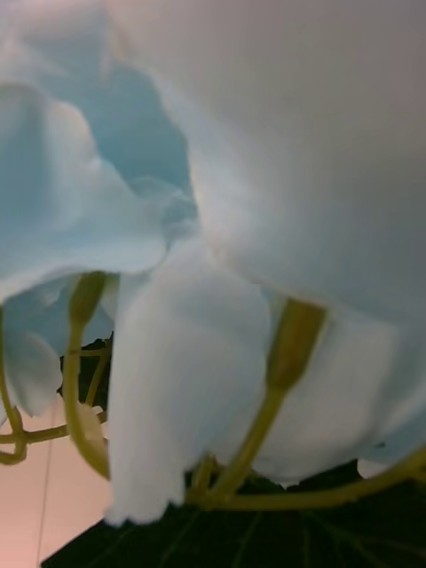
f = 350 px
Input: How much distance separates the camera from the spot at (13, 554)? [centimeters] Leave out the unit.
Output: 17.2
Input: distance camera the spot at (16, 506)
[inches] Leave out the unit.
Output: 6.4
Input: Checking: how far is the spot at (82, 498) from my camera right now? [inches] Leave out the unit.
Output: 5.8
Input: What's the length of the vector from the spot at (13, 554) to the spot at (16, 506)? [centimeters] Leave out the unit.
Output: 3.2
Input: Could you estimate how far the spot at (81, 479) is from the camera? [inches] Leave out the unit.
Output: 5.7
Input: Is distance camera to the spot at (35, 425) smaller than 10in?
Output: Yes.
